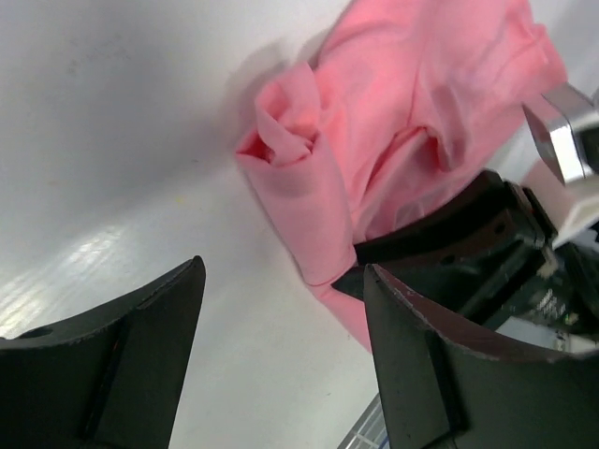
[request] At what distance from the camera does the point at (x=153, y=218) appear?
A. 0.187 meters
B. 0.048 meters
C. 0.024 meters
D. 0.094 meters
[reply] A. 0.187 meters
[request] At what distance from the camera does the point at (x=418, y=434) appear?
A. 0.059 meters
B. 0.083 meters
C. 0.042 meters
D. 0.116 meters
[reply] B. 0.083 meters
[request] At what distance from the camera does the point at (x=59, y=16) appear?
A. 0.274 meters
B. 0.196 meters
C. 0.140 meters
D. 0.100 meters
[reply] C. 0.140 meters
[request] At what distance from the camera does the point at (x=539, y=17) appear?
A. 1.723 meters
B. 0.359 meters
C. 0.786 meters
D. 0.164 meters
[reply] B. 0.359 meters
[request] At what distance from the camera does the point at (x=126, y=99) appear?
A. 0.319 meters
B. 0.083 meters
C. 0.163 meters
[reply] C. 0.163 meters
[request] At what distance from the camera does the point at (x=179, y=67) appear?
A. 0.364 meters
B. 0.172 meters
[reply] B. 0.172 meters
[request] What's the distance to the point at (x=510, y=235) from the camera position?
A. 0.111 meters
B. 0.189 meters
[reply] B. 0.189 meters
